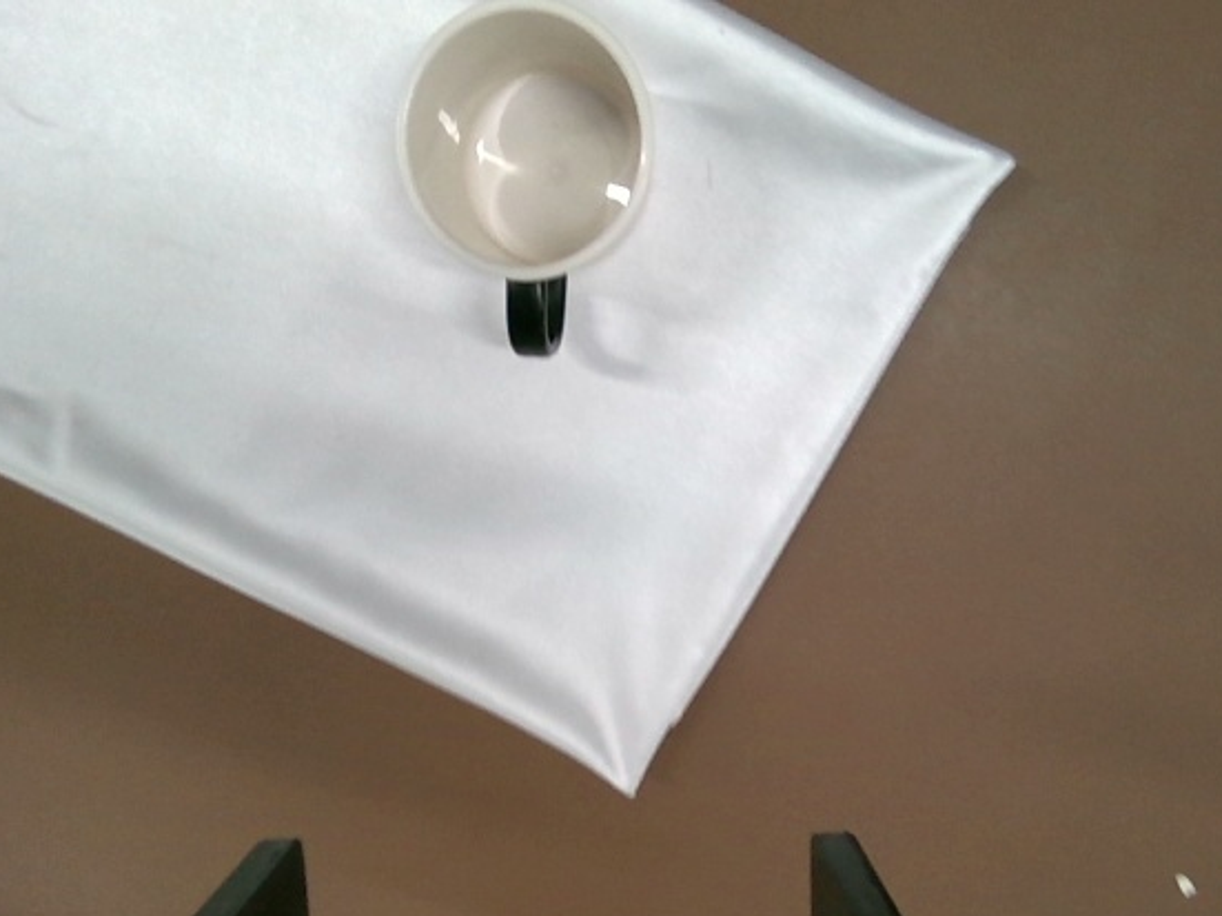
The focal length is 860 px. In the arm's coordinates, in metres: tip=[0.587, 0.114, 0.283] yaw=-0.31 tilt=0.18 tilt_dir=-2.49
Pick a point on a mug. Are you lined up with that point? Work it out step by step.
Mug: at (526, 116)
Spot straight below the gripper: (647, 512)
Offset right in the picture ≈ -0.054 m
Offset up in the picture ≈ 0.183 m
Picture right, in the arm's axes = (cos(yaw), sin(yaw)) = (cos(-0.31), sin(-0.31)) = (0.952, -0.305)
Picture up, in the arm's axes = (-sin(yaw), cos(yaw)) = (0.305, 0.952)
Move = offset right * picture right + offset up * picture up = -0.054 * (0.952, -0.305) + 0.183 * (0.305, 0.952) = (0.004, 0.191) m
New position = tip + move = (0.587, 0.114) + (0.004, 0.191) = (0.591, 0.305) m
Distance to move = sqrt(0.004^2 + 0.191^2) = 0.191 m
Lined up (within 0.02 m)? 0.191 >= 0.02, so no
